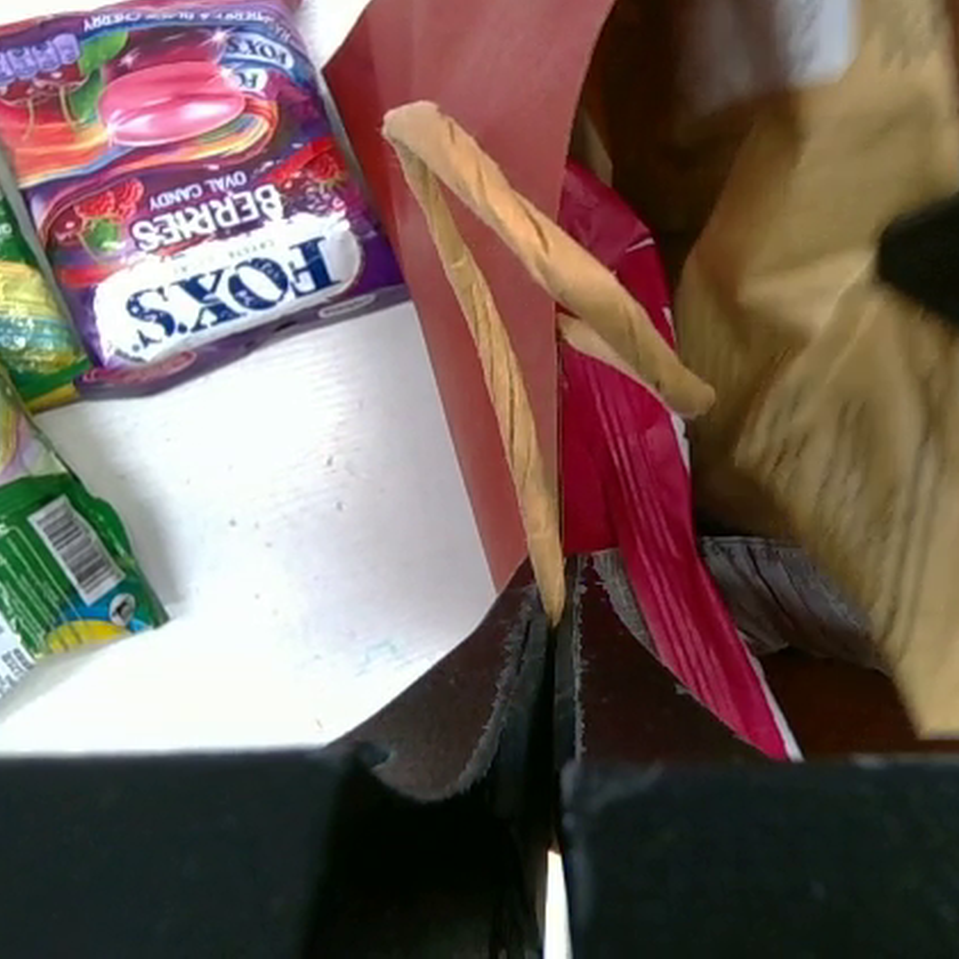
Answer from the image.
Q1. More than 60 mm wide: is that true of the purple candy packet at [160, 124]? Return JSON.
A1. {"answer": true}

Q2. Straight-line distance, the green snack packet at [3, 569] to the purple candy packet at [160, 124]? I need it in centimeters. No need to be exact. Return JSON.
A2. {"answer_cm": 17}

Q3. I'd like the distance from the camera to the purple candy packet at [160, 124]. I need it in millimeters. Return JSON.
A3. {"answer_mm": 331}

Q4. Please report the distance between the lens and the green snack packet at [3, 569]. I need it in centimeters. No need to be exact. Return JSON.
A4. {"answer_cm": 29}

